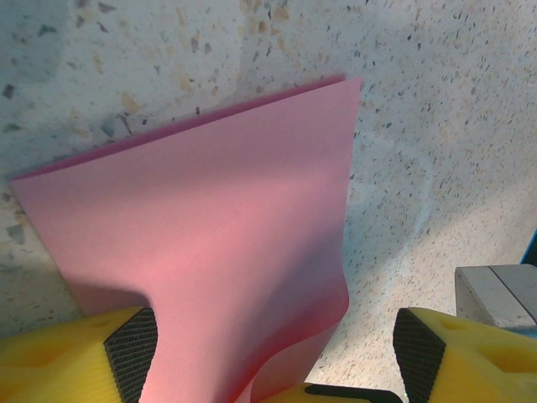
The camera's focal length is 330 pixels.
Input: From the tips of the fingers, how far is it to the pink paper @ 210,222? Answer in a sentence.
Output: The distance separating the pink paper from the fingertips is 3.3 cm.
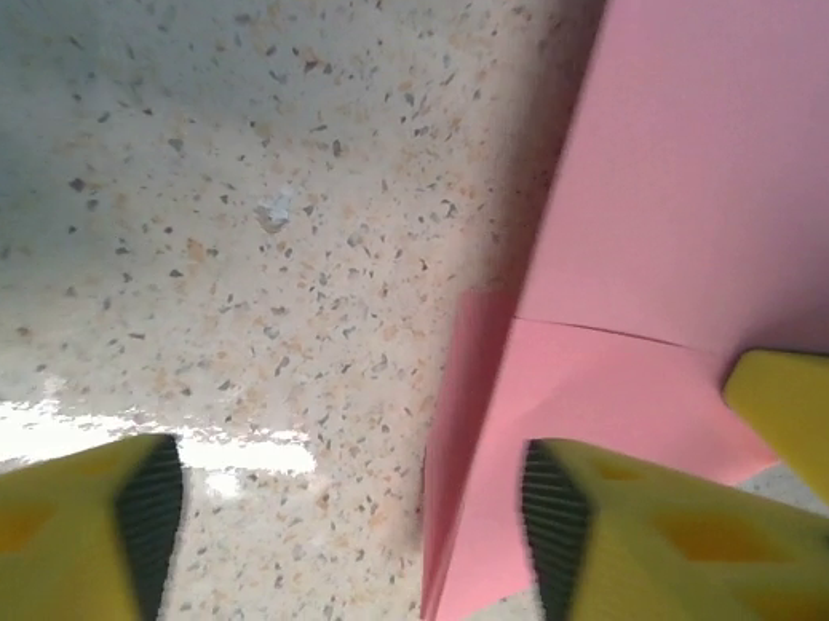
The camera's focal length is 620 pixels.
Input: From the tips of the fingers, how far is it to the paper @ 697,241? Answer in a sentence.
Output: The distance separating the paper @ 697,241 from the fingertips is 10.9 cm.
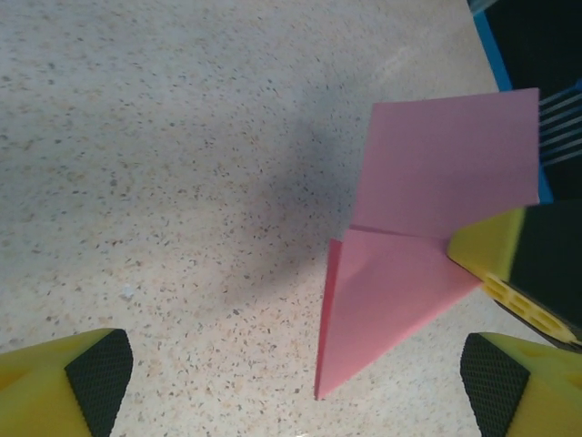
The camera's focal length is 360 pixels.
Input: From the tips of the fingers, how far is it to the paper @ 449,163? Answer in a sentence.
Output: The distance separating the paper @ 449,163 from the fingertips is 16.3 cm.
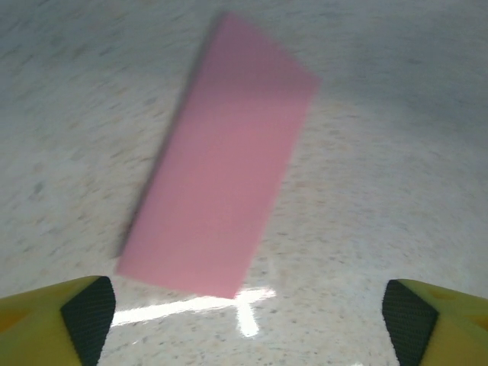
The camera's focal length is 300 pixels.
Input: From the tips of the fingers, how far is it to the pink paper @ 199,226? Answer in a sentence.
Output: The distance separating the pink paper from the fingertips is 12.9 cm.
